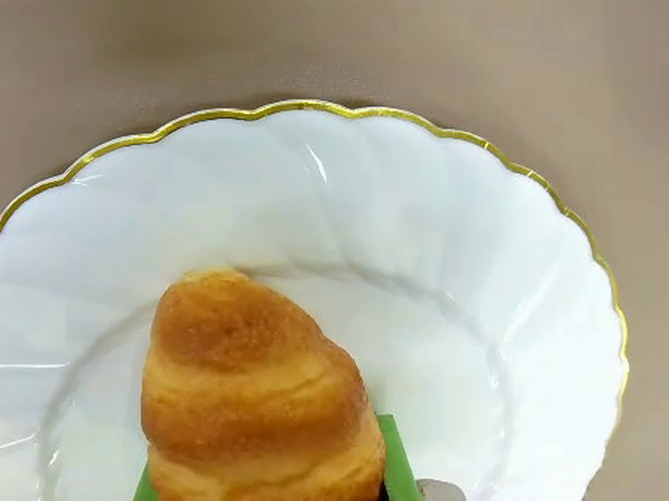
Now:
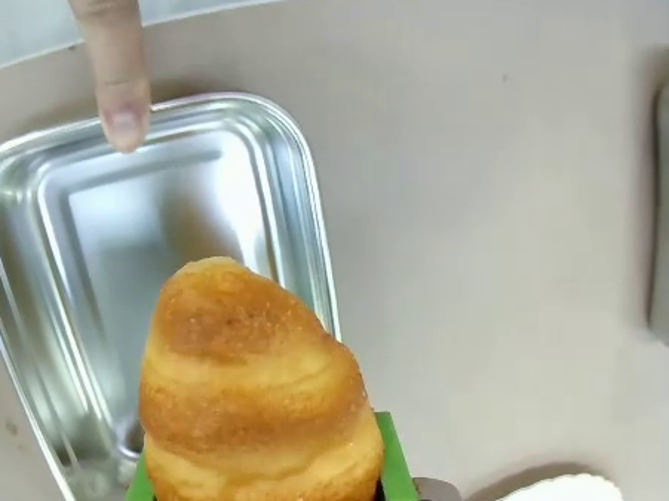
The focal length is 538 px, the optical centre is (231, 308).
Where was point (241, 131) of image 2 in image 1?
out of view
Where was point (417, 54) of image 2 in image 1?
out of view
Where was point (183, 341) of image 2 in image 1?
moved
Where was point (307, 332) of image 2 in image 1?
moved
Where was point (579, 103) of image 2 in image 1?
out of view
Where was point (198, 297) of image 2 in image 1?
moved
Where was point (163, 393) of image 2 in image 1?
moved
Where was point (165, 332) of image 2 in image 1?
moved
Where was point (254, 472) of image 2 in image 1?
moved
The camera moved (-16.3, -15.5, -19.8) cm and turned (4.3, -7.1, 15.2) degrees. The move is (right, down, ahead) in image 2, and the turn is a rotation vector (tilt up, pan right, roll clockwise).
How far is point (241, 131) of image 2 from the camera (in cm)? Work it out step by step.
Same point in image 1: out of view, so can't triangulate
Estimated depth ≈ 21.9 cm
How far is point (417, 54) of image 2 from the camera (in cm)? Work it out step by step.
Same point in image 1: out of view, so can't triangulate
Estimated depth ≈ 21.4 cm
